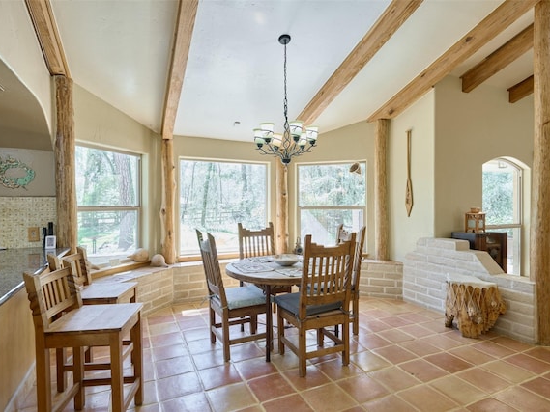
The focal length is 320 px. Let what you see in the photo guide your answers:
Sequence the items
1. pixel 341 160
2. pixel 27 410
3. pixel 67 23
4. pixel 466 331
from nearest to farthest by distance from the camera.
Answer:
pixel 27 410
pixel 67 23
pixel 466 331
pixel 341 160

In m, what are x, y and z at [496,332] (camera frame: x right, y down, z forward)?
(2.24, 1.28, 3.20)

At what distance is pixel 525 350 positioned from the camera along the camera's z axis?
9.18 ft

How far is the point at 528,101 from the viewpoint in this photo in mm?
4640

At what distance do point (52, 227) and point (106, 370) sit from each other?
162 cm

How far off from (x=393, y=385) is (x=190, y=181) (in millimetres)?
3592

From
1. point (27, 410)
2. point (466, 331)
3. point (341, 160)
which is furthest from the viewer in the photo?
point (341, 160)

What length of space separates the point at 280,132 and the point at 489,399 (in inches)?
152

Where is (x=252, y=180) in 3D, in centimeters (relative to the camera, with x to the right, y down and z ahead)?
(-35, -40, 507)

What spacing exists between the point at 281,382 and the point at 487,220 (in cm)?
403

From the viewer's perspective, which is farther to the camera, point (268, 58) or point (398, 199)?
point (398, 199)

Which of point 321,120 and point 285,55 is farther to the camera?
point 321,120

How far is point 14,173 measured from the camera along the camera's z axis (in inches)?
121

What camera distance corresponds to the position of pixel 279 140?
3150 millimetres

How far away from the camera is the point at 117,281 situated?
11.6ft

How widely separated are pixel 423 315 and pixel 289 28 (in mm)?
3393

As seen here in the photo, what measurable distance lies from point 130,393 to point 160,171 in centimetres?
302

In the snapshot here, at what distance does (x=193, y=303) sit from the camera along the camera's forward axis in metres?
4.26

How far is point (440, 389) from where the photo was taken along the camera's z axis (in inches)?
88.5

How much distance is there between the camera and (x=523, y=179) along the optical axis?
4.85 metres

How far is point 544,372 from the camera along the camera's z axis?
2.42 meters

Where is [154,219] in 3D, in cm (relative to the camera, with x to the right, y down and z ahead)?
(-164, 18, 439)

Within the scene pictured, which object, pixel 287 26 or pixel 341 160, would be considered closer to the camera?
pixel 287 26
